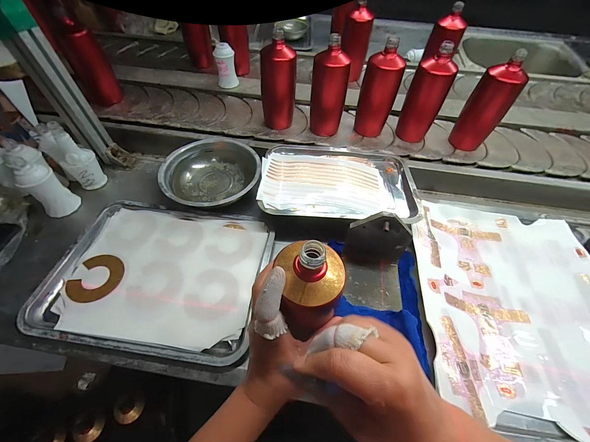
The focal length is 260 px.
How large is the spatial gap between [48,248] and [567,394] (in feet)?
2.76

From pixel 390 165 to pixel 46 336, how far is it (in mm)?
654

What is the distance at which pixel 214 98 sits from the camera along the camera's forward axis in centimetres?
74.7

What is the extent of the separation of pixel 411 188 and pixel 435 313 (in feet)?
0.78

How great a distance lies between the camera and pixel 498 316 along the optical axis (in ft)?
1.36

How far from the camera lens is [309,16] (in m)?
1.19

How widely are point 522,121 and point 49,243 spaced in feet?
3.74

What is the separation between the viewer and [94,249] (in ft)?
1.52

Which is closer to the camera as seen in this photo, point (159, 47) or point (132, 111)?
point (132, 111)

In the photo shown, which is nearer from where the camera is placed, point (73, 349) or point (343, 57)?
point (73, 349)

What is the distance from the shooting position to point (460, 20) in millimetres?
697

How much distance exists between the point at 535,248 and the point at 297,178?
1.560 ft

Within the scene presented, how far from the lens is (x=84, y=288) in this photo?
41.9cm

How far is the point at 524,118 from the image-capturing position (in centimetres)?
71.1

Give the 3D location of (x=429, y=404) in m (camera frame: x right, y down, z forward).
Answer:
(0.095, 0.130, 0.184)

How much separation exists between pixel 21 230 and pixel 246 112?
1.800 feet

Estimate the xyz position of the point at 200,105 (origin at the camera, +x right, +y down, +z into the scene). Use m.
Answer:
(-0.268, -0.328, 0.733)

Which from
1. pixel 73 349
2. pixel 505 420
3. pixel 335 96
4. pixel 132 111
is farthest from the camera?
pixel 132 111

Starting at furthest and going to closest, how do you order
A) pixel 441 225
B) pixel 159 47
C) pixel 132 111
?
pixel 159 47 > pixel 132 111 > pixel 441 225

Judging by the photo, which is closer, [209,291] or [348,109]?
[209,291]

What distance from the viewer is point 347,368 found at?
17.8 cm

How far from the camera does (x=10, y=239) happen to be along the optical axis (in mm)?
476

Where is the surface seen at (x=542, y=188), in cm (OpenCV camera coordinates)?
(56.9, -7.4, 59.6)
